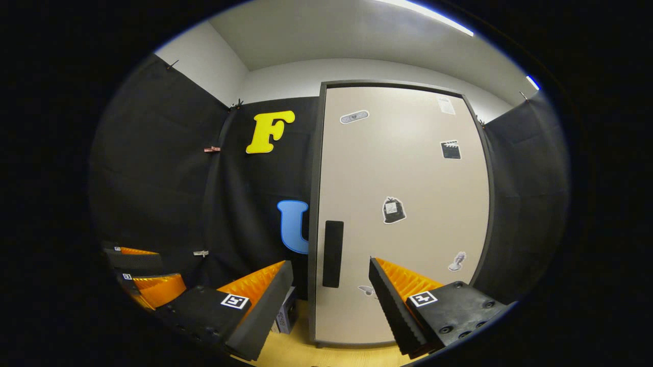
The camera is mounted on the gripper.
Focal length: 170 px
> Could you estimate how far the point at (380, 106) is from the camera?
Close to 28.7 centimeters.
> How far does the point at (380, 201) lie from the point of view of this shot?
Depth: 26.4 centimeters.
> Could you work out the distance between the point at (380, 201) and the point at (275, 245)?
About 60.6 centimeters, straight-line.
